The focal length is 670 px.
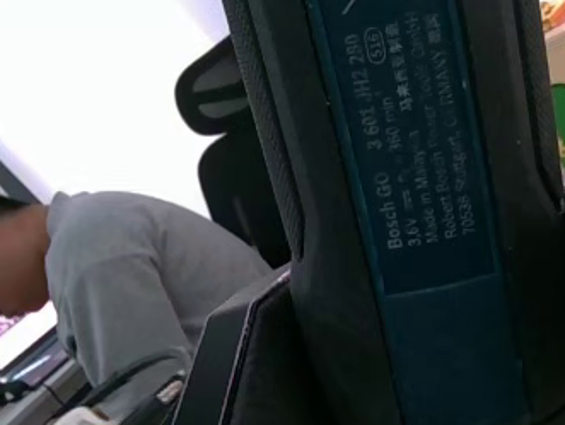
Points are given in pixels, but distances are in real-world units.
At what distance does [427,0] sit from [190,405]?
0.147ft

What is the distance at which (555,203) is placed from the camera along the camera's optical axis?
70mm

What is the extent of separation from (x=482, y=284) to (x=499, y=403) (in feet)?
0.05

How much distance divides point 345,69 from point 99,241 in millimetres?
999

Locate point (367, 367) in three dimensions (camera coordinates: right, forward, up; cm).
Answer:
(0.9, 7.3, -1.7)

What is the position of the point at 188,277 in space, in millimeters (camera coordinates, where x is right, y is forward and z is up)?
(-137, 1036, -97)

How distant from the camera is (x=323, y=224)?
69mm

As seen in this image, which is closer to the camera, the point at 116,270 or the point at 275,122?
the point at 275,122

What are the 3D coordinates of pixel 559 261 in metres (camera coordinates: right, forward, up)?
(0.030, 0.071, -0.006)

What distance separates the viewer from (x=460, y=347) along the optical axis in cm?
7.0

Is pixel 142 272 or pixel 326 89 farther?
pixel 142 272

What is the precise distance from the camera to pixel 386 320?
0.07m

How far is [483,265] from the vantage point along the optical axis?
0.07 metres

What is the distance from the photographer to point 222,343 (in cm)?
7.5

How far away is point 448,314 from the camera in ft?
0.23

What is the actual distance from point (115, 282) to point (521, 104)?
95.0 centimetres

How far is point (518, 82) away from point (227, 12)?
3.0cm

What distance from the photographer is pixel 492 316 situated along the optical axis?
69 mm

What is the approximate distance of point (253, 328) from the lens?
7.5 centimetres
